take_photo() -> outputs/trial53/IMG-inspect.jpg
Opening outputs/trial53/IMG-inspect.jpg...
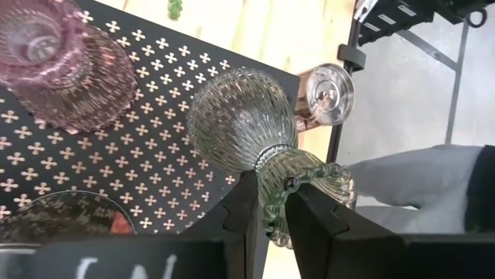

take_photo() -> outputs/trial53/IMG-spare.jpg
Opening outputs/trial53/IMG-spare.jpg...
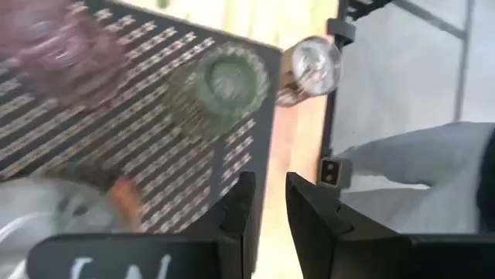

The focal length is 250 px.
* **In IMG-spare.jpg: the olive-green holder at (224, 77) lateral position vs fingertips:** left by 2.4 centimetres
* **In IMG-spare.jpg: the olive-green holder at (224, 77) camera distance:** 13.9 centimetres
